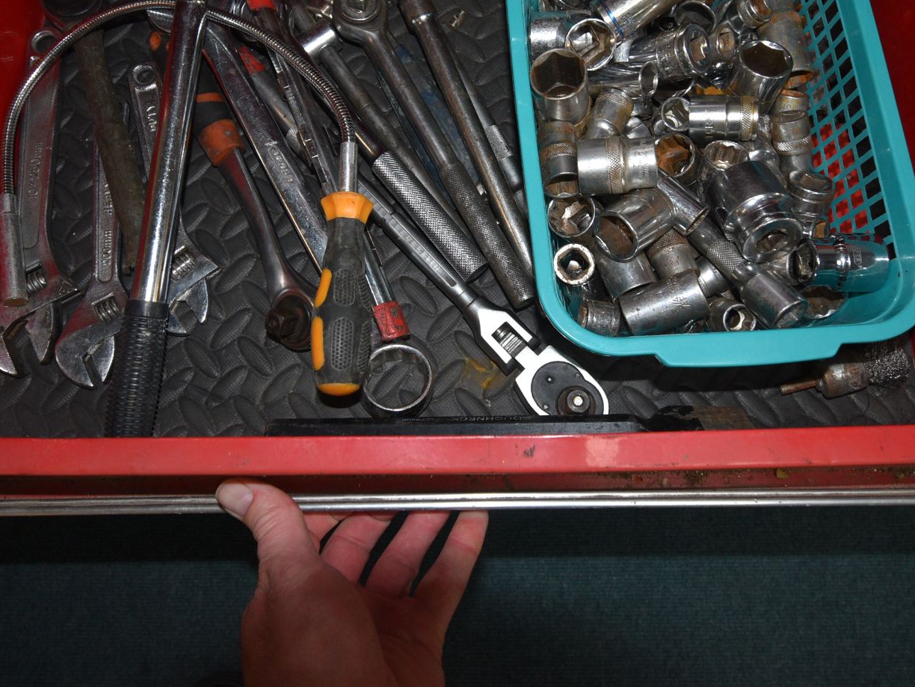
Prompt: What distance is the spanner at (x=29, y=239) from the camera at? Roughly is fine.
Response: The range from the camera to the spanner at (x=29, y=239) is 47 centimeters.

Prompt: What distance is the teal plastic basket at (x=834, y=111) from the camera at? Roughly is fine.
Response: The range from the camera to the teal plastic basket at (x=834, y=111) is 46 centimeters.

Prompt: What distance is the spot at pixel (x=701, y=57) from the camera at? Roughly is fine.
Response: The range from the camera to the spot at pixel (x=701, y=57) is 44 centimeters.

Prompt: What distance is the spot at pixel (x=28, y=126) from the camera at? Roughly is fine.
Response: The range from the camera to the spot at pixel (x=28, y=126) is 48 centimeters.

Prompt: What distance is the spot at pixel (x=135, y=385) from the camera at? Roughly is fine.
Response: The range from the camera to the spot at pixel (x=135, y=385) is 40 centimeters.

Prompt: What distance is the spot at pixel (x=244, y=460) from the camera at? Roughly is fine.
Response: The range from the camera to the spot at pixel (x=244, y=460) is 34 centimeters.

